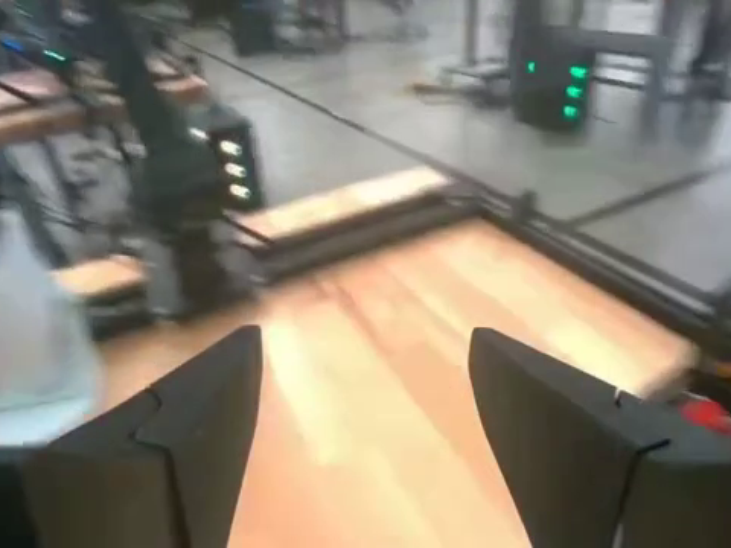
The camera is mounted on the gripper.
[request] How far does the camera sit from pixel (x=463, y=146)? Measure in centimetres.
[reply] 339.9 cm, roughly.
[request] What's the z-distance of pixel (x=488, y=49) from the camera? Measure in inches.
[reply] Pixel (x=488, y=49) sits about 179.5 in away.
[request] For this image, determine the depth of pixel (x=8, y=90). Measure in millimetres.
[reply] Around 1852 mm.
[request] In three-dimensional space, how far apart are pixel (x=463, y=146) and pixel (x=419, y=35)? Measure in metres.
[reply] It comes to 2.073 m.
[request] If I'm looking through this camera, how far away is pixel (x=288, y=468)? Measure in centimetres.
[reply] Around 36.8 cm.
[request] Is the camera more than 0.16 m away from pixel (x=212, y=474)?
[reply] nope
